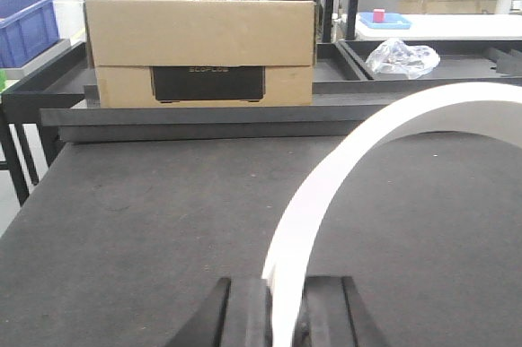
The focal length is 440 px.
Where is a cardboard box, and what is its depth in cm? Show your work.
Position in the image: (166, 52)
Edge pixels: (93, 53), (313, 53)
Size in pixels = 313 - 93 = 220 px
True size ~ 46.7 cm
Depth = focal length * true size / size in pixels = 440 * 46.7 / 220 = 93.4 cm
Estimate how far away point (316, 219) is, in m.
0.112
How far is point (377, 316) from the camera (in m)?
0.577
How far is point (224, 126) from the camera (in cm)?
102.4
